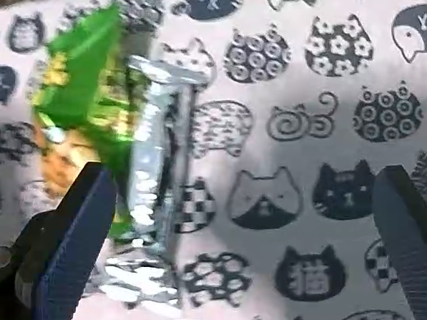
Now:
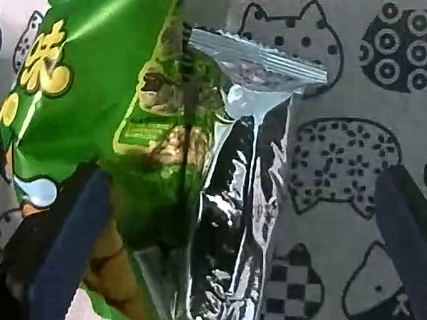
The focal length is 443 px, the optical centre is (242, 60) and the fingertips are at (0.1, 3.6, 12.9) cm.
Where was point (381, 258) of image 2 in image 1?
[246, 179]
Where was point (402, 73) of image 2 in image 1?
[248, 72]
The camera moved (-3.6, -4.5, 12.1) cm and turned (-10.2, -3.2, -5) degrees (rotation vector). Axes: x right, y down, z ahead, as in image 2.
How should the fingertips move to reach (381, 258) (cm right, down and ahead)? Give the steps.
Same point in image 1: (246, 179)
Lens distortion: too large to triangulate
Depth ≈ 13.9 cm
Right of the camera ≈ 4.9 cm
Down from the camera ≈ 6.9 cm
Offset = (right, down, depth) - fingertips = (4.9, 6.9, 13.9) - (0.1, 3.6, 12.9) = (4.8, 3.3, 1.0) cm
Is that point where the fingertips would close? no
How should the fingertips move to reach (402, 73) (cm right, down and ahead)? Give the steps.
Same point in image 1: (248, 72)
Lens distortion: small
Corrected for the turn = (248, 72) rotated by (10.2, 3.2, 5) degrees = (275, -6)
Disparity in x = 275 - 402 = -127 px
Pixels from centre = 275 - 242 = 33 px
Depth = (focal length × move right - pixels from centre × move ahead) / disparity = (443 × (-3.6) - 33 × 12.1) / (-127) = (-1594.8 - 399.3) / (-127) = -1994.1 / (-127) = 15.7 cm
Right of the camera ≈ 5.9 cm
Down from the camera ≈ 0.5 cm
Offset = (right, down, depth) - fingertips = (5.9, 0.5, 15.7) - (0.1, 3.6, 12.9) = (5.8, -3.1, 2.8) cm
Is that point where the fingertips would close? no
